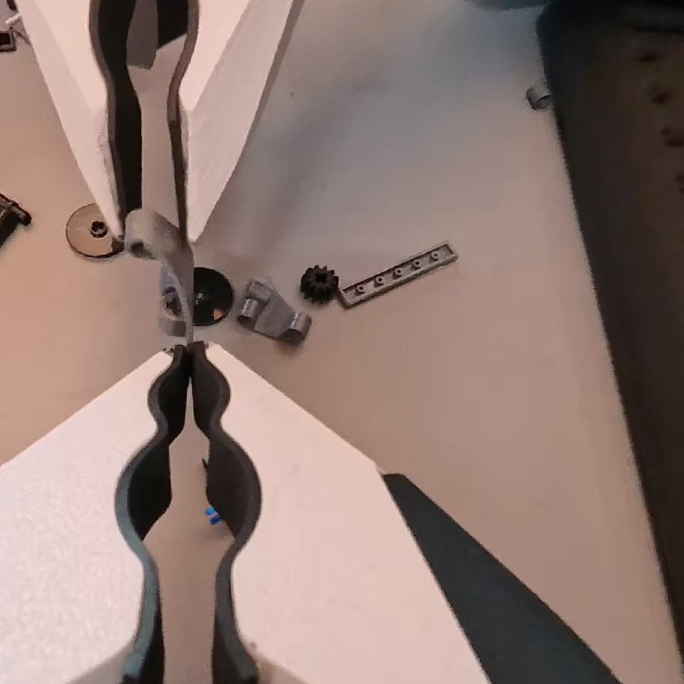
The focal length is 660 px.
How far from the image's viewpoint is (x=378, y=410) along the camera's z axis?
22.9 centimetres

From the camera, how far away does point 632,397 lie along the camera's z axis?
245mm

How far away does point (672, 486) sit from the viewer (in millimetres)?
227

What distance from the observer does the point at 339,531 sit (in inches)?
3.34

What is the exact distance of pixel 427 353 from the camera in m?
0.24

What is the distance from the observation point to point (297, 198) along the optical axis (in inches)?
10.42
